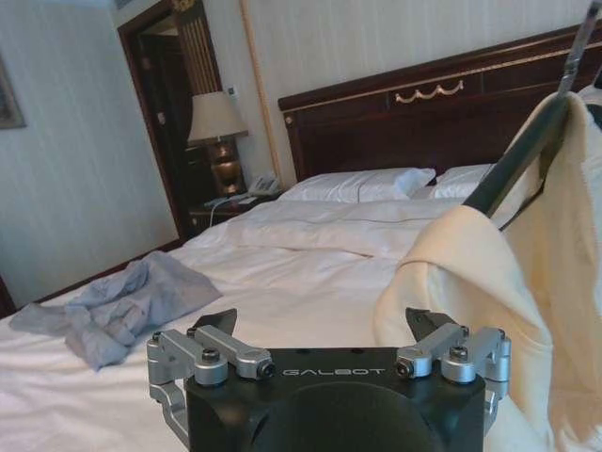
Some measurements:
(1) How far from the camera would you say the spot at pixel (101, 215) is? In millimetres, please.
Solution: 3308 millimetres
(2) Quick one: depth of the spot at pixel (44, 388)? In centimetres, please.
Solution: 80.2 centimetres
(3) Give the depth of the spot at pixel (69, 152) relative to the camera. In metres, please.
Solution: 3.092 metres
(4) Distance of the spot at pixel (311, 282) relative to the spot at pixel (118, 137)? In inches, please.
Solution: 121.5 inches
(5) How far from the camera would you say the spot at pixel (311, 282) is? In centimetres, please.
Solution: 105.6 centimetres
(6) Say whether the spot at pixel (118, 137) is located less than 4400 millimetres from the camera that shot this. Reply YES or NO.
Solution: YES
